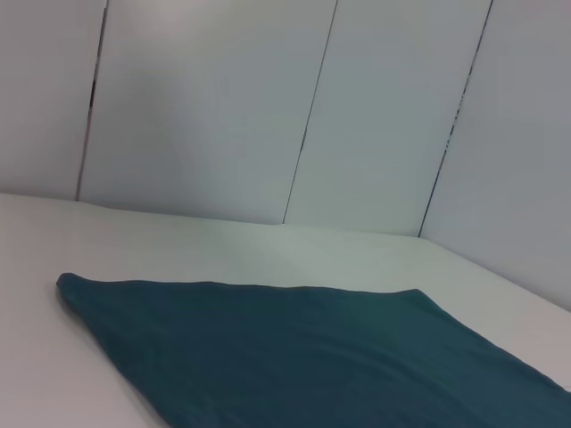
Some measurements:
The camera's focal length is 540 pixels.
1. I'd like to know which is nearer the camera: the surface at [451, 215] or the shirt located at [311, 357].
shirt located at [311, 357]
